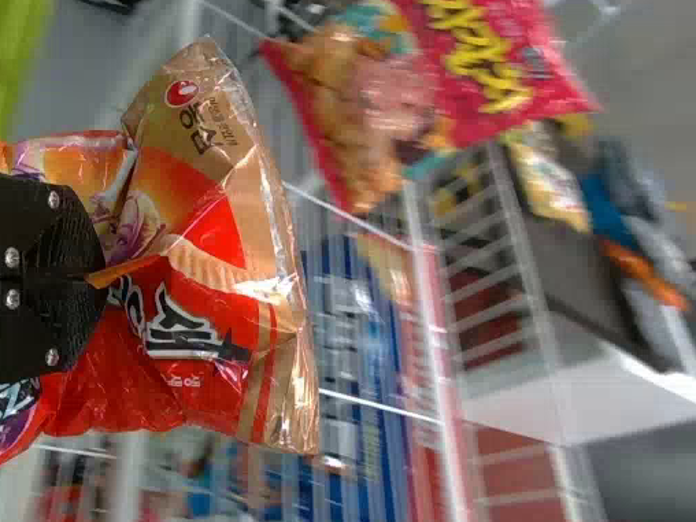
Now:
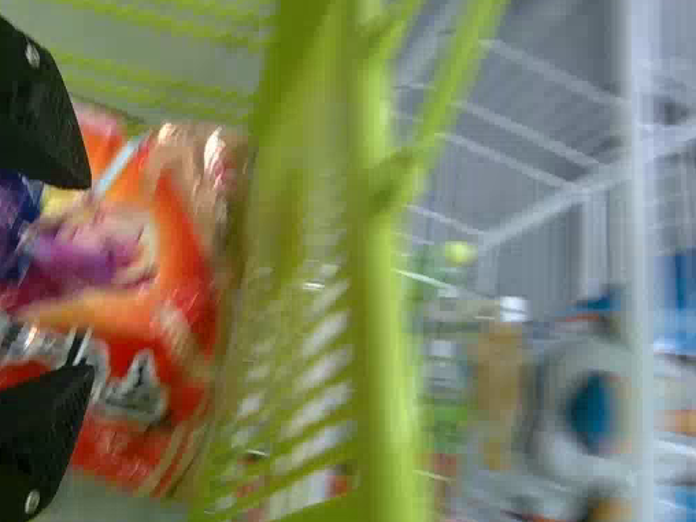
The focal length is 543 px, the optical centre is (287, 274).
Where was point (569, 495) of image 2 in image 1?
[196, 441]
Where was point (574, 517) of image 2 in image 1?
[199, 455]
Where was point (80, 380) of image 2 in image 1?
out of view
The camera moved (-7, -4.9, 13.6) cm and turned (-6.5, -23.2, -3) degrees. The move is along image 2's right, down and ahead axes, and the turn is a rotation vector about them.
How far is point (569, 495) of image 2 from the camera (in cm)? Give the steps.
In image 1: (196, 441)
Lens distortion: small
Without the rotation = (196, 441) rotated by (6.5, 23.2, 3) degrees = (412, 377)
Parallax in x = 412 - 569 = -157 px
Pixels from centre = 412 - 287 = 125 px
Depth = (focal length * move right - pixels from centre * move ahead) / parallax = (543 * (-7) - 125 * 13.6) / (-157) = (-3801 - 1700) / (-157) = -5501 / (-157) = 35.0 cm
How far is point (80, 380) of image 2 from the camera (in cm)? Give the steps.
In image 1: out of view, so can't triangulate
Estimated depth: about 15.7 cm
